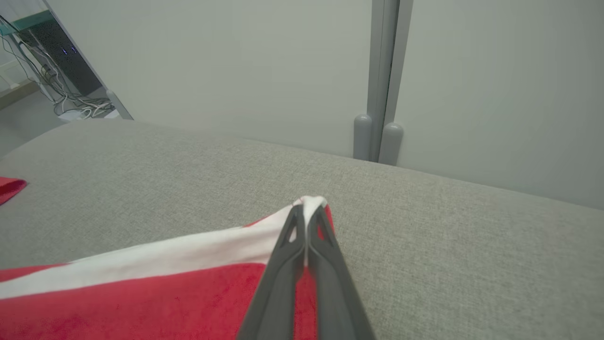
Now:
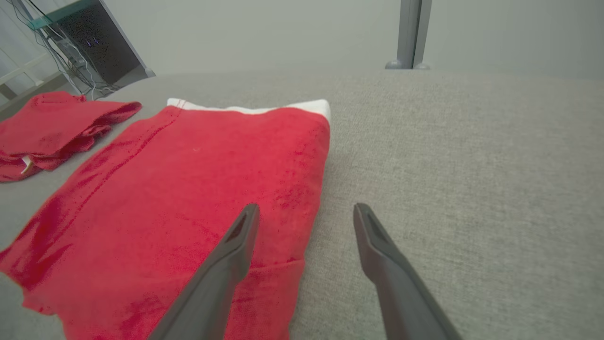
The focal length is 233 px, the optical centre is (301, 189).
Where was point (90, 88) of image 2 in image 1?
[63, 97]
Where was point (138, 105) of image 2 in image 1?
[23, 182]
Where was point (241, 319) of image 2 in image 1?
out of view
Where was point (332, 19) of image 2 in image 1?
[296, 64]
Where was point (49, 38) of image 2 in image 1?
[21, 43]
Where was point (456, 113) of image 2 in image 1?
[383, 309]
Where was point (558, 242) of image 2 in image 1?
out of view
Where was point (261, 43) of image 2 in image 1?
[223, 79]
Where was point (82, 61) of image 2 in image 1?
[55, 70]
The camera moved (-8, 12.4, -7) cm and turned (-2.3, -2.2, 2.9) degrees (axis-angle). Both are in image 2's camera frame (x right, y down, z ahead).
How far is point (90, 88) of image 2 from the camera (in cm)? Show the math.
Match in image 1: (63, 97)
Lens distortion: too large to triangulate
Depth by eye ≈ 163.1 cm
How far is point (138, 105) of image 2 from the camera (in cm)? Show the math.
Match in image 1: (23, 182)
Lens distortion: too large to triangulate
Depth by eye ≈ 34.3 cm
